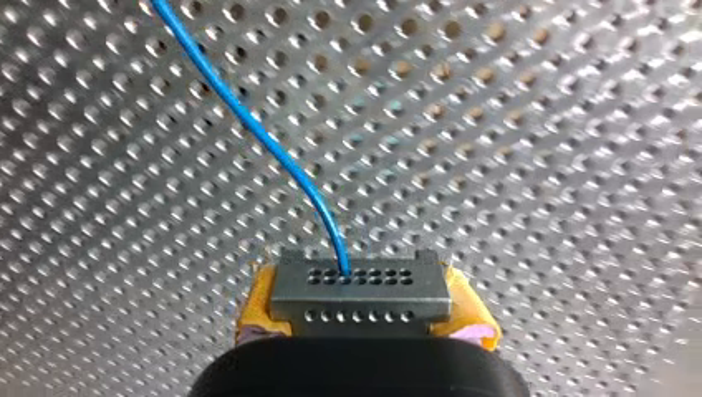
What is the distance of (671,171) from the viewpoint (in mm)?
257

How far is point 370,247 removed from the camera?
0.994 ft

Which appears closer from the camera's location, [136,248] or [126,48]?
[126,48]

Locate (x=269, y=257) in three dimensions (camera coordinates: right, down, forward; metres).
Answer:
(-0.053, 0.028, 0.315)

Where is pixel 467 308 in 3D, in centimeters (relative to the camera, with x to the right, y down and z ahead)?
(2.7, 2.2, 11.6)

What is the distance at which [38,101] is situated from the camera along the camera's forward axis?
0.268 m

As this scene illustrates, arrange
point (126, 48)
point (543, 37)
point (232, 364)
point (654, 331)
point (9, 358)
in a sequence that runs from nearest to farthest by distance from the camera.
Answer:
point (232, 364) → point (543, 37) → point (126, 48) → point (654, 331) → point (9, 358)

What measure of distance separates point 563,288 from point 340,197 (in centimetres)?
14.9

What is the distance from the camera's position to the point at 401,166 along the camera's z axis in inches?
10.67

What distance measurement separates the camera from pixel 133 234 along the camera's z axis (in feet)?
1.028

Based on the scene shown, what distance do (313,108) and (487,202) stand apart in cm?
10.9

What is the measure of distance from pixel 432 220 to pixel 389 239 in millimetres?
28

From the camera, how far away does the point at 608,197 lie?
27.0 cm

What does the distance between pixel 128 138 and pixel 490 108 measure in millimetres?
194

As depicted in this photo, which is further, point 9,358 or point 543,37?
point 9,358

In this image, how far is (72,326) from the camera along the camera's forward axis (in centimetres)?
36.8

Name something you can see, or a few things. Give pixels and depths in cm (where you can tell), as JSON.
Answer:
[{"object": "blue cable", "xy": [247, 124]}, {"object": "grey connector", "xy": [361, 290], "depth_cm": 11.5}]

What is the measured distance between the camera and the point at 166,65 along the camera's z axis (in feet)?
0.821
